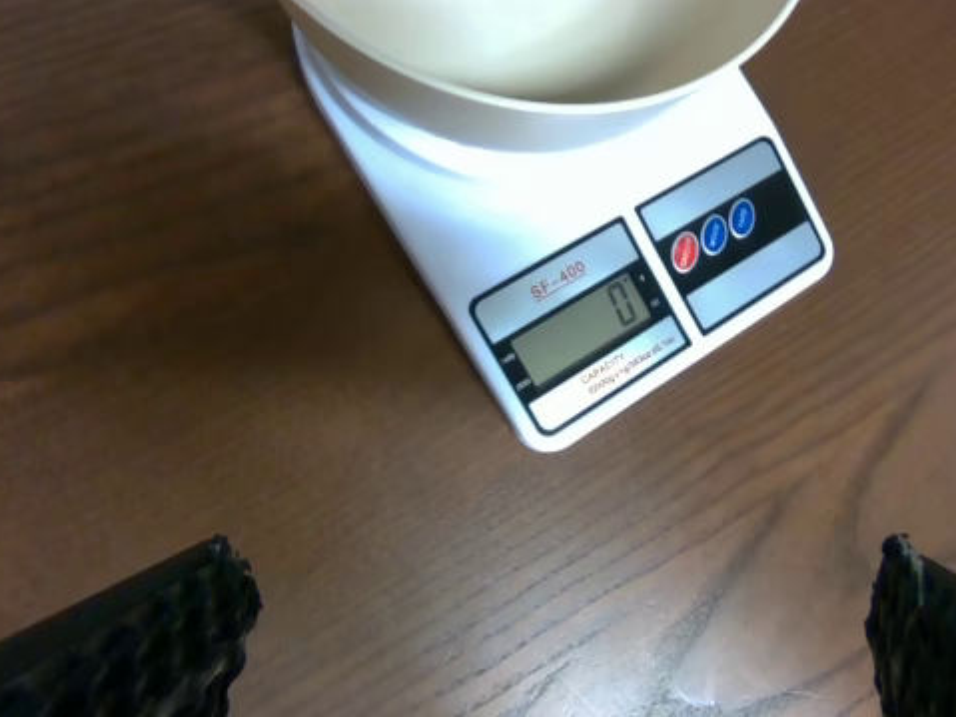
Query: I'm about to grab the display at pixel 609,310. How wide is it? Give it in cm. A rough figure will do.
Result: 2 centimeters.
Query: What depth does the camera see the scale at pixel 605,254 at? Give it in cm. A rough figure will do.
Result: 24 centimeters.
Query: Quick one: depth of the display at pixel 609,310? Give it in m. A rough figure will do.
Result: 0.24 meters.
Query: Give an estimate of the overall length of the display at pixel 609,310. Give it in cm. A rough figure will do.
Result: 5 centimeters.
